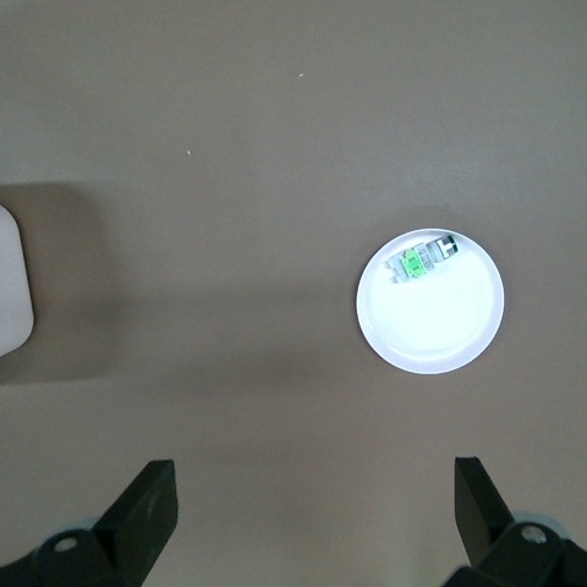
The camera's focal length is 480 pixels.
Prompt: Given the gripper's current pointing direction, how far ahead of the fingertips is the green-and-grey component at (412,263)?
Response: 42 cm along the approach axis.

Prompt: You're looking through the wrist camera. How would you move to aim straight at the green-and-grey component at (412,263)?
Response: Correction is 9 cm to the right and 5 cm up.

